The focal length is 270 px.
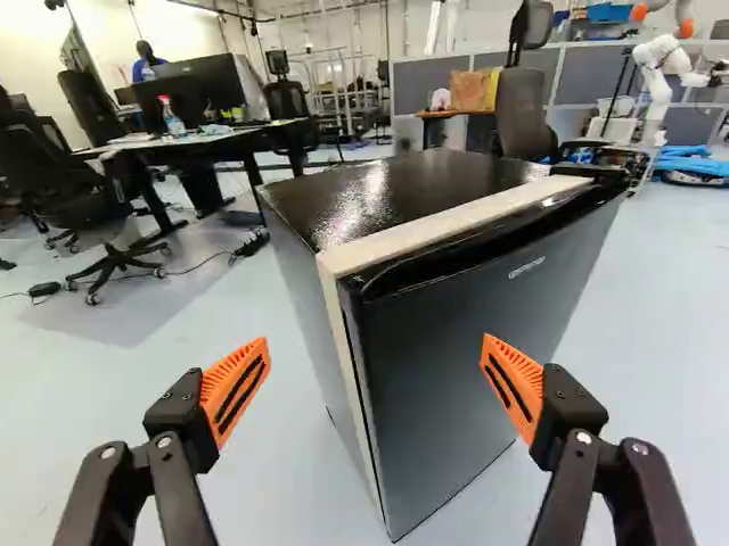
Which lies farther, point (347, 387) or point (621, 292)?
point (621, 292)

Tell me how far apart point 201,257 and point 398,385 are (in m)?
2.237

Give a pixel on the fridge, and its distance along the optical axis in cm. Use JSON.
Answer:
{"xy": [457, 364], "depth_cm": 38.2}

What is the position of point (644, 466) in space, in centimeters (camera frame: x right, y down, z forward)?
(9.5, 6.5, 9.2)

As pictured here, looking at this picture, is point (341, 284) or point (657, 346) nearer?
point (341, 284)

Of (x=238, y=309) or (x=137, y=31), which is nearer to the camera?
(x=238, y=309)

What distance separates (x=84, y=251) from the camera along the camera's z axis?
234.3 centimetres

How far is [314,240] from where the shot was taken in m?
0.304

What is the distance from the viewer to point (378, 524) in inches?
27.64

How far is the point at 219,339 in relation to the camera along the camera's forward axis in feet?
4.339

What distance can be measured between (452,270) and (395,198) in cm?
16.8

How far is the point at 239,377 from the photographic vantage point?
0.475 ft

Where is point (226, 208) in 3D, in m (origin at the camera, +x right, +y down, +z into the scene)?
(-1.677, -0.848, 3.038)

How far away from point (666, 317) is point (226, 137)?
2.446 meters

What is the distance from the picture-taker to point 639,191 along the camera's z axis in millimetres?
2484

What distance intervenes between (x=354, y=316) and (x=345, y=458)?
2.566 feet

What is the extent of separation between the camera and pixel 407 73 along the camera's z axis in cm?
285.5

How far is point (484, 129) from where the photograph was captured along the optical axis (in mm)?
3027
